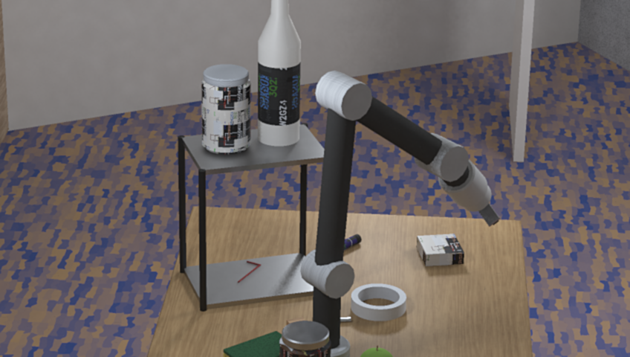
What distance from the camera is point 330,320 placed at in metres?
3.08

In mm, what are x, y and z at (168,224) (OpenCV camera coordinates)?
(-427, 135, 5305)

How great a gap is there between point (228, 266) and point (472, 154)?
2.48 metres

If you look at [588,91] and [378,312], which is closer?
[378,312]

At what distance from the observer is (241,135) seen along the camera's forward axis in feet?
10.64

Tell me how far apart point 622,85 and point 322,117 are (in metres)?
1.11

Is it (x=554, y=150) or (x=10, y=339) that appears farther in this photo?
(x=554, y=150)

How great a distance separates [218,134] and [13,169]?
253.8 cm

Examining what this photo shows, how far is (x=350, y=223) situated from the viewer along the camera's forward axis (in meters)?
3.64

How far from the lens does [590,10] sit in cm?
669.9

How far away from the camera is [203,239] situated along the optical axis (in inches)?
127.33

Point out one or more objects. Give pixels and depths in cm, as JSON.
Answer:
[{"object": "jar", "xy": [304, 340], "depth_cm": 293.4}]

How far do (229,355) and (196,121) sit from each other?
9.848ft

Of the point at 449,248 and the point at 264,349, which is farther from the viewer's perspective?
the point at 449,248

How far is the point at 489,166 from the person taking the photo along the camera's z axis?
5.73 m

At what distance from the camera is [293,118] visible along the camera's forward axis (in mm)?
3282

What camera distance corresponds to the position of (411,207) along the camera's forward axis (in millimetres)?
5441

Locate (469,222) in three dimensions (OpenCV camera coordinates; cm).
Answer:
(30.9, 8.7, 365.7)
